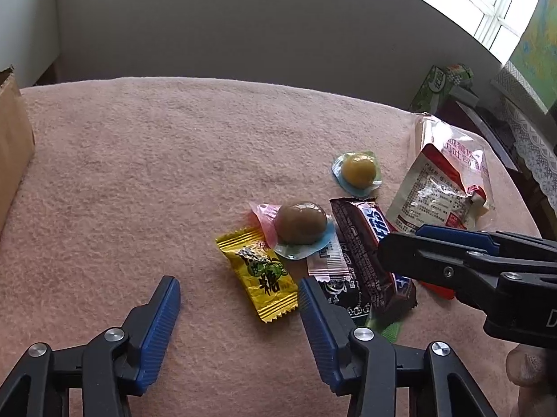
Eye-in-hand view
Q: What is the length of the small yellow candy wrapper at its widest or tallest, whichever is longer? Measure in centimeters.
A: 4.6 cm
